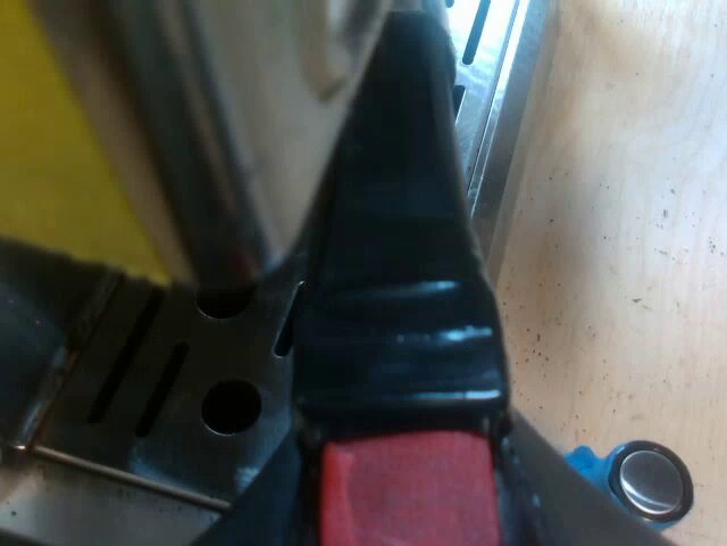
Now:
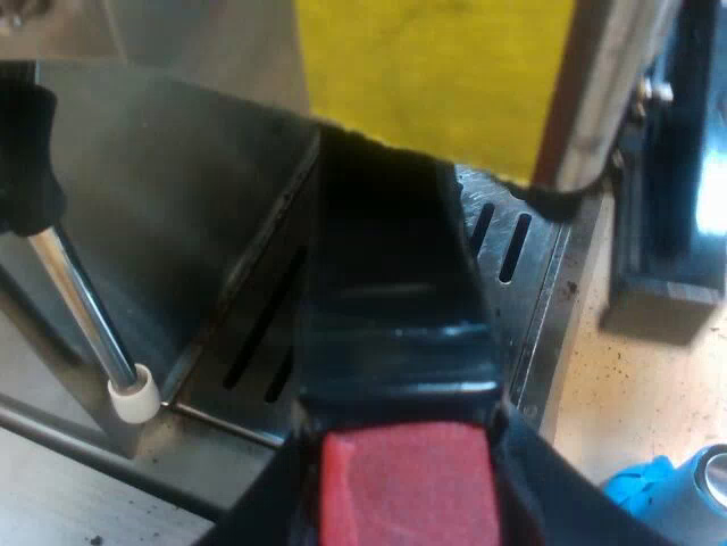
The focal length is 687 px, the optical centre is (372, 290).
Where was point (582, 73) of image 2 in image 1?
moved
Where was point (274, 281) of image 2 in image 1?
[144, 294]
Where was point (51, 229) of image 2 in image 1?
out of view
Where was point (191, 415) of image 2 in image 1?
[52, 458]
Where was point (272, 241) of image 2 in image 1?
hidden
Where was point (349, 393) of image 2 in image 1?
moved
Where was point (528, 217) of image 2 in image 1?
hidden
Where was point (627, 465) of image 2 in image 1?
hidden
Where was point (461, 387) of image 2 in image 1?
moved
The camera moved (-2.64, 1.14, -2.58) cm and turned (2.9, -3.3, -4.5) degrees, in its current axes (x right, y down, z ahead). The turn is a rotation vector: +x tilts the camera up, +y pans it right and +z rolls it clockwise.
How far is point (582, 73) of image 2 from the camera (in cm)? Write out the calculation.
Same point in image 1: it moved, so can't triangulate
Depth: about 5.8 cm
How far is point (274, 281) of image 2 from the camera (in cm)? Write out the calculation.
Same point in image 1: (144, 294)
Lens distortion: small
With the camera's turn undone = (144, 294) rotated by (-2.9, 3.3, 4.5) degrees = (186, 312)
Disparity in x = 186 - 274 = -88 px
Pixels from centre = 186 - 372 = -186 px
Depth = (focal length * move right - pixels from centre * move ahead) / disparity = (687 * (-2.64) - (-186) * (-2.58)) / (-88) = (-1813.68 - 479.88) / (-88) = -2293.56 / (-88) = 26.1 cm
